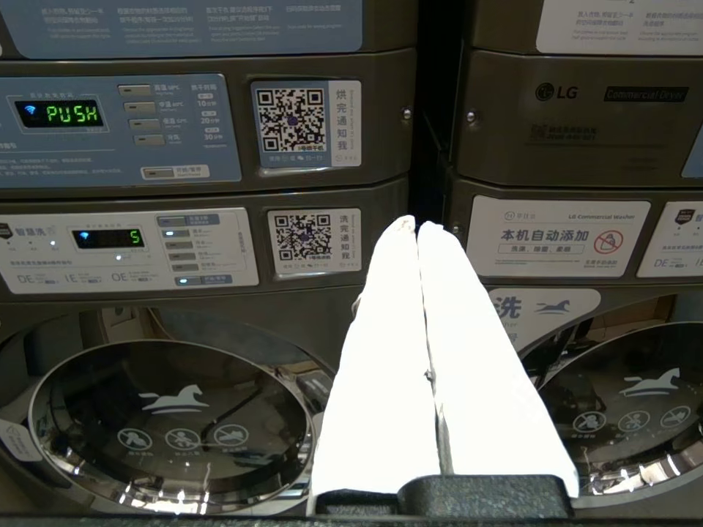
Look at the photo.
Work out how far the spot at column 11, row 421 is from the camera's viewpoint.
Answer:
0.761 m
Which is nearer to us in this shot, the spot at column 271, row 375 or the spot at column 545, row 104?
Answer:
the spot at column 545, row 104
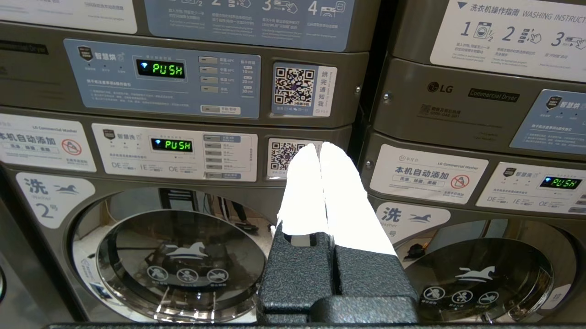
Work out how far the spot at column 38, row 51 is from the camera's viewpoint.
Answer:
0.437 m
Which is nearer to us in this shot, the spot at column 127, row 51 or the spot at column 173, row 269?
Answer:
the spot at column 127, row 51
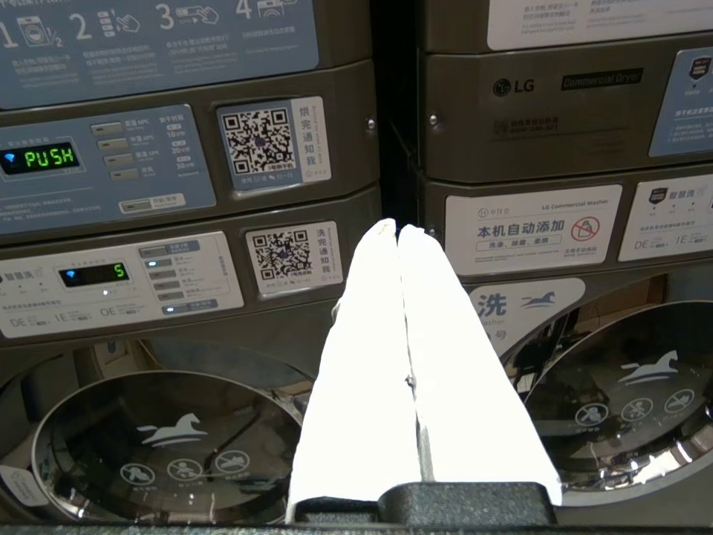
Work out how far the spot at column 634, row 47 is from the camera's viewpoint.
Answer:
0.453 m
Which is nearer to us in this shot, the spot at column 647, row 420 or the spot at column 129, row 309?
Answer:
the spot at column 129, row 309
